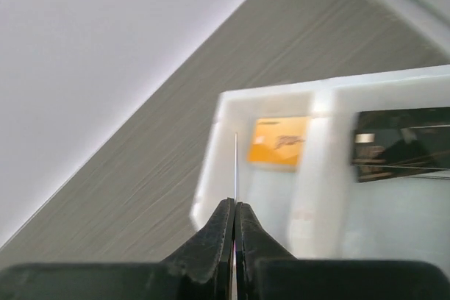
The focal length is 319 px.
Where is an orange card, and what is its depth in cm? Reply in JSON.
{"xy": [279, 142], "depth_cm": 34.6}
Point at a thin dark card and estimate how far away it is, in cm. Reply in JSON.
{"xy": [235, 162], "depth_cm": 35.5}
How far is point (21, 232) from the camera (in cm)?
71.2
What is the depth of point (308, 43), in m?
0.40
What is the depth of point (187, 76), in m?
0.53
